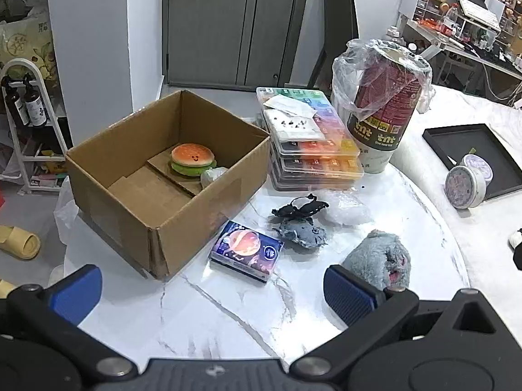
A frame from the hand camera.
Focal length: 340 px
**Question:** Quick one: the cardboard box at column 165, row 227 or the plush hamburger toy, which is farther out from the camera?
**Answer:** plush hamburger toy

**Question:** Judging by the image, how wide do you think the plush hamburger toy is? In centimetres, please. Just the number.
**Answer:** 5.9

